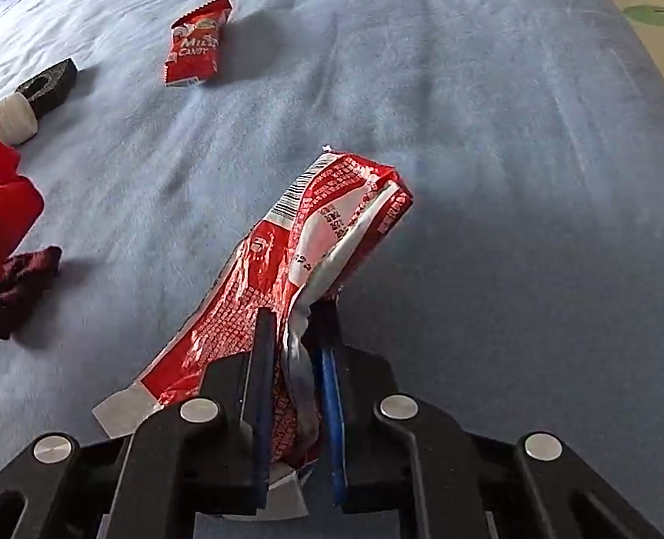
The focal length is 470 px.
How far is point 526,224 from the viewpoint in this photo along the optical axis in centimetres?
15.3

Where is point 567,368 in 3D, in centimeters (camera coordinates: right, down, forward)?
(6.7, 3.0, 12.2)

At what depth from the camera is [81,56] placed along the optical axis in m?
0.383

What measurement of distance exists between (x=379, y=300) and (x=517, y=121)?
10.0 centimetres

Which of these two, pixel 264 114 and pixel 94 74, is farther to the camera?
pixel 94 74

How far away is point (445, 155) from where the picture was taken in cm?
18.1

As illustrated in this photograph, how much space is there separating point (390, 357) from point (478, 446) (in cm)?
6.2

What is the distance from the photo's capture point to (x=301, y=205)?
4.75 inches

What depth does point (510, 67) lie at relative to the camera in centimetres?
20.5

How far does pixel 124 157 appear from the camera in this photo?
0.786 feet

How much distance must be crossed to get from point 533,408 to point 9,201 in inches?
6.79

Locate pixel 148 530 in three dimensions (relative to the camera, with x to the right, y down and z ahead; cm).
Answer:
(-2.3, 3.5, 5.2)

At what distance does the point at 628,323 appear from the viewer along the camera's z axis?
0.123 m

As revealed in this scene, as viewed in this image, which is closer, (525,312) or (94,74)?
(525,312)

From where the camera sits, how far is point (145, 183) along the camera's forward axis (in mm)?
217

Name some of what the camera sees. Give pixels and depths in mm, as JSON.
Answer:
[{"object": "crumpled red snack wrapper", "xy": [292, 270], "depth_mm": 109}]

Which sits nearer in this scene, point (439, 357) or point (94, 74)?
point (439, 357)

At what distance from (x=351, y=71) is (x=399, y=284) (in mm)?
133
